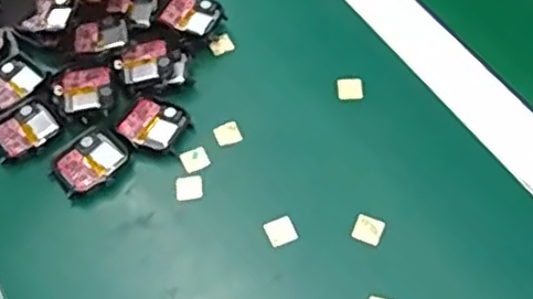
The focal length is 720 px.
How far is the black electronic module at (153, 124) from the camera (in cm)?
46.8
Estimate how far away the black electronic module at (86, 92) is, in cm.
47.9
